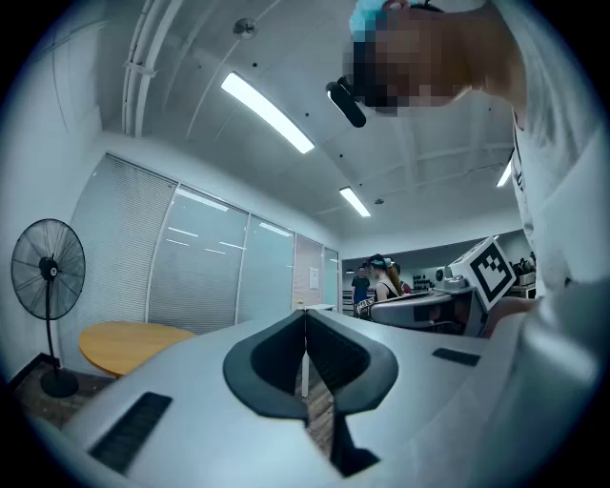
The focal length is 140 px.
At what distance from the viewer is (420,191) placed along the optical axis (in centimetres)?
333.2

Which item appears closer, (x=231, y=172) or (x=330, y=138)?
(x=231, y=172)

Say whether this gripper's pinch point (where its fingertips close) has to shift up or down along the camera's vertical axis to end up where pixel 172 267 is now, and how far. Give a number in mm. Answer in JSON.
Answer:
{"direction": "down", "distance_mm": 224}

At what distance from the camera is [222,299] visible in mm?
1665

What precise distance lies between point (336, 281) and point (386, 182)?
3.121 m

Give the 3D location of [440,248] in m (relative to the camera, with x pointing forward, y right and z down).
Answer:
(3.147, 3.744, 0.159)

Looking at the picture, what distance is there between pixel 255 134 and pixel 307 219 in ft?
6.998

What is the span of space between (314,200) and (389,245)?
2525mm

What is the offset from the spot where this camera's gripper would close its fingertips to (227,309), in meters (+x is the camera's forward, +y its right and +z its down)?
(1.576, -1.057, 0.839)

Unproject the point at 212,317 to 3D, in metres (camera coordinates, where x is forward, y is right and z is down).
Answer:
(1.503, -1.179, 0.947)

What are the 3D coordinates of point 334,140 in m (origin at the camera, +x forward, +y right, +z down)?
(2.397, 0.536, -1.955)

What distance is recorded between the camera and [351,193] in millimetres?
2430

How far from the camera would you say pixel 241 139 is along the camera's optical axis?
2.129 metres

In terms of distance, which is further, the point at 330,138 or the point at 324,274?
the point at 324,274

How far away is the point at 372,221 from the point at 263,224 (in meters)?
3.406

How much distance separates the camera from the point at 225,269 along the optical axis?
5.829ft

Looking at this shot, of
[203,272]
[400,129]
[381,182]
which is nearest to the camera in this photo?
[203,272]

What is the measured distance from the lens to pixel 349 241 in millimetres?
4625

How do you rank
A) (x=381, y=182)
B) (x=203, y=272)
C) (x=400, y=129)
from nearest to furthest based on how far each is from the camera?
(x=203, y=272)
(x=400, y=129)
(x=381, y=182)

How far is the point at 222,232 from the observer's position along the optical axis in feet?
5.972

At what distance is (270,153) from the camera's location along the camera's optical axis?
2480mm

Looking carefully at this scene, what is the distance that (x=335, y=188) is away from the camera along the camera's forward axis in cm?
341.3

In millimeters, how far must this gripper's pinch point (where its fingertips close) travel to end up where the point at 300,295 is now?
2928

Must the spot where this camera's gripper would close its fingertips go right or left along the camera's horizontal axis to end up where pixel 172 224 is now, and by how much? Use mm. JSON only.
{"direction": "left", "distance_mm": 1555}

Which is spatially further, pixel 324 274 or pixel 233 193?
pixel 324 274

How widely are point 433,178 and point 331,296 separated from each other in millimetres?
4273

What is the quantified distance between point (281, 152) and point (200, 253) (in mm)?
2235
